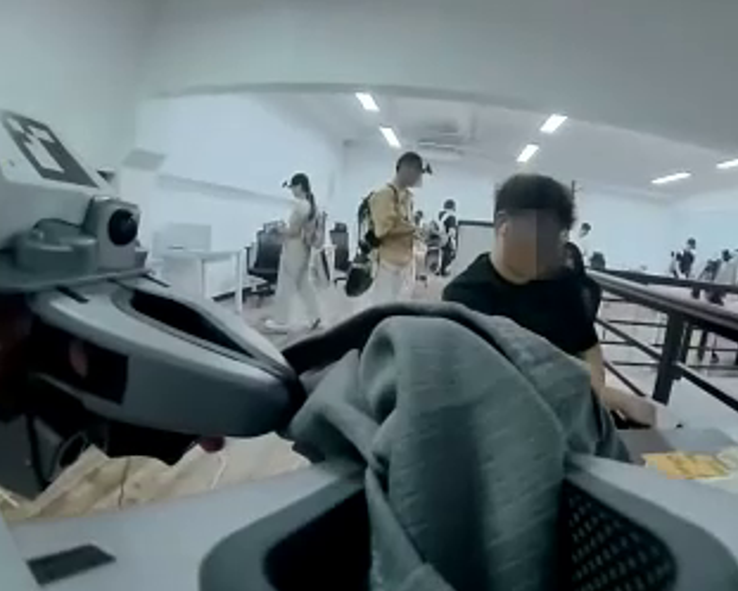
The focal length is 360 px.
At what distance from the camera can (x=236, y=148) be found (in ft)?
14.856

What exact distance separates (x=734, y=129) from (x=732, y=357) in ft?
8.383

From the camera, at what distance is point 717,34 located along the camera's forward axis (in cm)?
141.7

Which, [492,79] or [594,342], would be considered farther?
[492,79]

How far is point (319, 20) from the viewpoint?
2.385 m

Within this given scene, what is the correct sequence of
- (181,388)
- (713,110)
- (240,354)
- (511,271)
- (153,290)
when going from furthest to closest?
1. (713,110)
2. (511,271)
3. (153,290)
4. (240,354)
5. (181,388)

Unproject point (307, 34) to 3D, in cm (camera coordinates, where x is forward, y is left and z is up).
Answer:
(243.8, 57.9, 196.6)

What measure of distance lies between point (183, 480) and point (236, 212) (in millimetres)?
3858

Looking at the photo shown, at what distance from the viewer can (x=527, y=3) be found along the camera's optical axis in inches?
74.95

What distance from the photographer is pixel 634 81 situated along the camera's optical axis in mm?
1822

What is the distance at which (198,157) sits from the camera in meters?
3.969

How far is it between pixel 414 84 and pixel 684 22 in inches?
84.27

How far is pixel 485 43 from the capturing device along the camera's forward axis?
208.6cm

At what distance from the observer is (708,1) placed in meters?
1.349

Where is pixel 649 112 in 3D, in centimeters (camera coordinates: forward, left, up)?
(186.0, -195.3, 136.9)

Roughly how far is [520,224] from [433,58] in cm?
206.3

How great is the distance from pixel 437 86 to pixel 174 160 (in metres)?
2.912

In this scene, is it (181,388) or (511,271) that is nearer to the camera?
(181,388)

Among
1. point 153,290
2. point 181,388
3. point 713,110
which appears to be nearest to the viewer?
point 181,388

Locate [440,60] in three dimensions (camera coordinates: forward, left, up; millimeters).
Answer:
(2212, -420, 1669)

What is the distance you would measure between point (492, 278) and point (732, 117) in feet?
9.177

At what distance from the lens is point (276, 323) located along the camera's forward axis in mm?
4131
